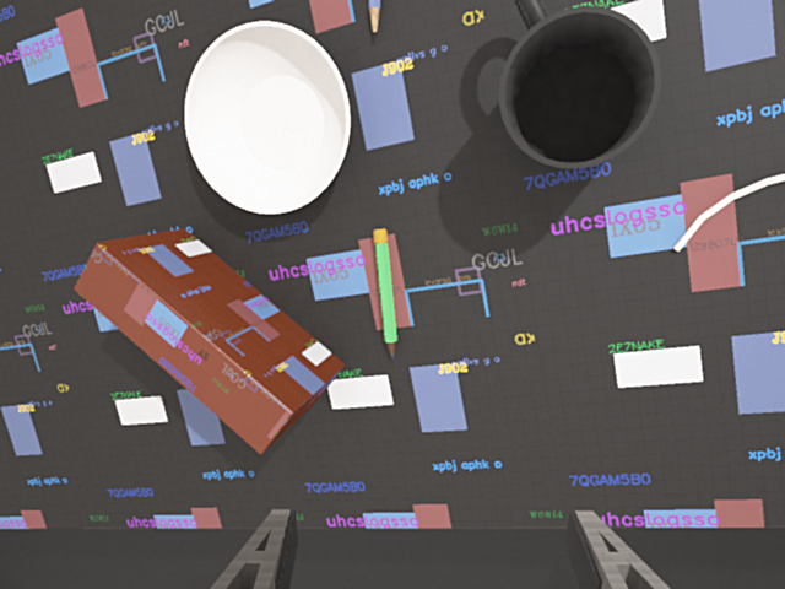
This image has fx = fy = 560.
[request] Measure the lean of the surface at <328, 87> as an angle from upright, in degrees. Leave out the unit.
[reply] 52
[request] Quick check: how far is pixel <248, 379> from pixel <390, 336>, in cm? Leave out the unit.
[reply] 11.1
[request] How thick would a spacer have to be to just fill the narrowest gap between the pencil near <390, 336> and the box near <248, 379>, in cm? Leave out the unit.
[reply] 4.1
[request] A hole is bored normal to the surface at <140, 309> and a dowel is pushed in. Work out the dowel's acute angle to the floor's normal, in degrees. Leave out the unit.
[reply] 0
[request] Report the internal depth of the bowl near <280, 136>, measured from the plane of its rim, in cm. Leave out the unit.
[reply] 2.7
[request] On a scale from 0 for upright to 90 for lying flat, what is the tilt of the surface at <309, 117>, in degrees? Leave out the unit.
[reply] 90
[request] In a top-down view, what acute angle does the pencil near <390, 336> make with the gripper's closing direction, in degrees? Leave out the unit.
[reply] 84
